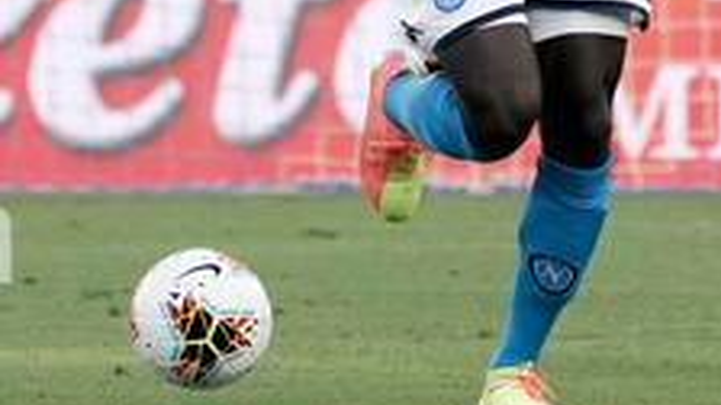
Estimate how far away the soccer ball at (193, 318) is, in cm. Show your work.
Endpoints: (130, 318), (274, 318)
Real span ≈ 30.3 cm
Apparent span = 274 - 130 = 144 px
Focal length ≈ 3890 px
Depth = focal length * real span / apparent span = 3890 * 30.3 / 144 = 818.5 cm
